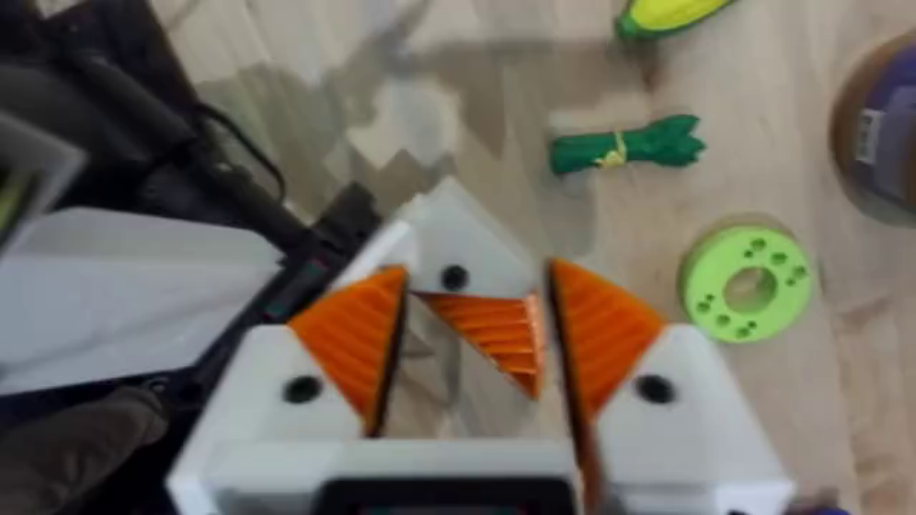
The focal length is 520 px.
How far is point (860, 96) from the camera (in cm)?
32.6
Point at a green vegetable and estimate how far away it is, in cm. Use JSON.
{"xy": [630, 148], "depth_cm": 34.2}
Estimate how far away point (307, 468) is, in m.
0.104
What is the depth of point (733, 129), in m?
0.358
